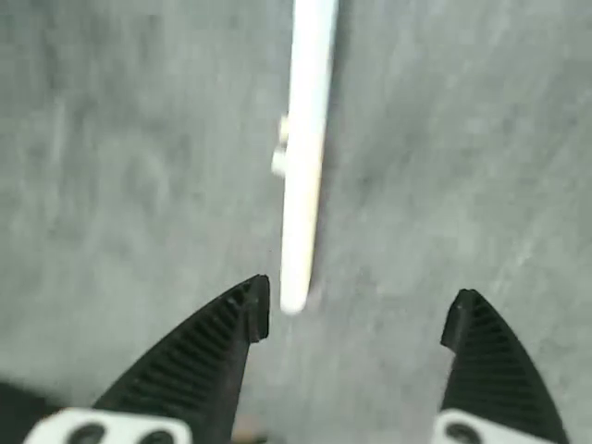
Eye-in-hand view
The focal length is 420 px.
Query: How far apart, point to point, are the spot at pixel column 312, row 408 and the spot at pixel column 558, row 41 in cm?
Result: 20.1 centimetres.
Query: Check if the spot at pixel column 527, row 376 is closer to camera than the spot at pixel column 558, row 41. (yes/no)
Result: Yes.
Query: The spot at pixel column 312, row 408 is how far from the camera in cm?
Result: 22.9 centimetres.
